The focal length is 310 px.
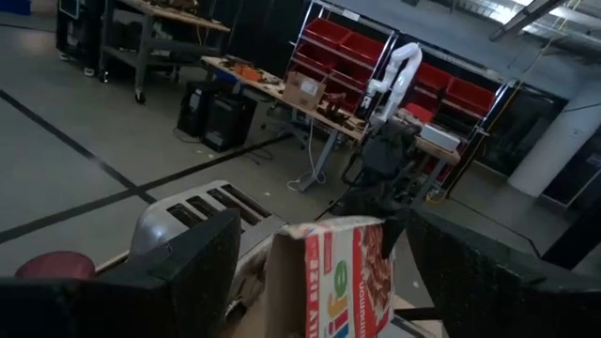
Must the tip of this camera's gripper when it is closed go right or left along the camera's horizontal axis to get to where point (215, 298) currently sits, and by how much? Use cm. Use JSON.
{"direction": "left", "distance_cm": 3.4}

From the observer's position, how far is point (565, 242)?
21.78 inches

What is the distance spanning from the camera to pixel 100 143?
2542mm

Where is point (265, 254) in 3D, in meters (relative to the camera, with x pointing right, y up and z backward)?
(-0.074, -0.165, -0.604)

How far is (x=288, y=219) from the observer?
2650 millimetres

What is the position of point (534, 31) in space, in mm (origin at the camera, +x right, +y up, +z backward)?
(3458, 2088, -4472)

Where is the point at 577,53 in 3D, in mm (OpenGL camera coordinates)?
(4111, 1777, -4507)

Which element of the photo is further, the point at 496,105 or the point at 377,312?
the point at 496,105

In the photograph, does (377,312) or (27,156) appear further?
(27,156)

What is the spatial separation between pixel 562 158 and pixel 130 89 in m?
6.448

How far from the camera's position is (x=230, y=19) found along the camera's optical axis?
4714 mm

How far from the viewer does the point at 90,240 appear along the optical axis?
67.32 inches

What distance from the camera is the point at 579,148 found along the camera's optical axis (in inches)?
187.83

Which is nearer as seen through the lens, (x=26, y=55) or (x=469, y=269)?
(x=469, y=269)

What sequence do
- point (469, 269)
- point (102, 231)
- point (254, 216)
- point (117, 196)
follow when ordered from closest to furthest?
point (469, 269) < point (254, 216) < point (102, 231) < point (117, 196)

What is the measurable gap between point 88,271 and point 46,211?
1.763 metres

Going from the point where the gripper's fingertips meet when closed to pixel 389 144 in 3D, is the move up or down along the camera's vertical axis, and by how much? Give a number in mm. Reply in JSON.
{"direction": "up", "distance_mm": 71}

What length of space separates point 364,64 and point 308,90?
1.947 m

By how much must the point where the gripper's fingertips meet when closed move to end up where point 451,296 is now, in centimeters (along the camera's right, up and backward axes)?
(3.1, -1.5, 2.7)

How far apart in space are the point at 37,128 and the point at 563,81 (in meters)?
6.640

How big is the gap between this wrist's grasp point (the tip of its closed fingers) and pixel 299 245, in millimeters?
250

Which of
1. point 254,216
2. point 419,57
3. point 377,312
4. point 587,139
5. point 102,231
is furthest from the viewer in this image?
point 587,139

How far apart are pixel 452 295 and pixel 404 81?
2652 millimetres

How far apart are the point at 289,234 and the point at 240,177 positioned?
2656 millimetres

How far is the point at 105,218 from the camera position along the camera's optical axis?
189.2 cm

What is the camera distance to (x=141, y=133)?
2.941 m

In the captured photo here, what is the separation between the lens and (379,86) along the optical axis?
264.6 cm
